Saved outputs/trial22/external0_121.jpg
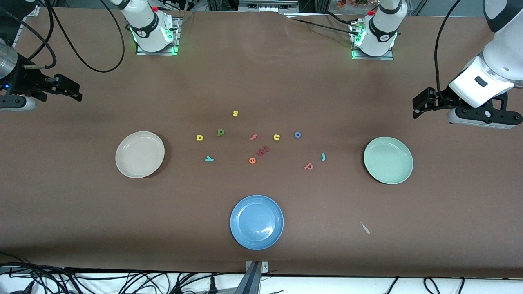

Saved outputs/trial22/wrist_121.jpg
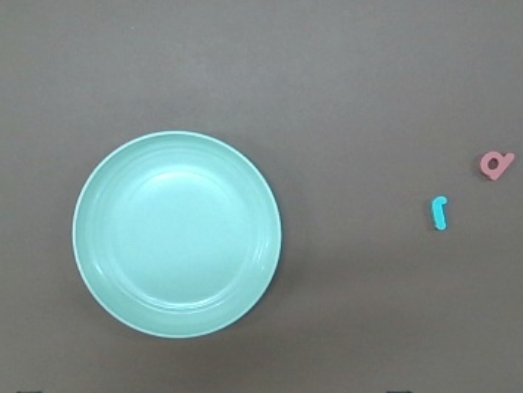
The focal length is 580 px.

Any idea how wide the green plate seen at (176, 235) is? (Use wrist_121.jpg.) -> approx. 19.7 centimetres
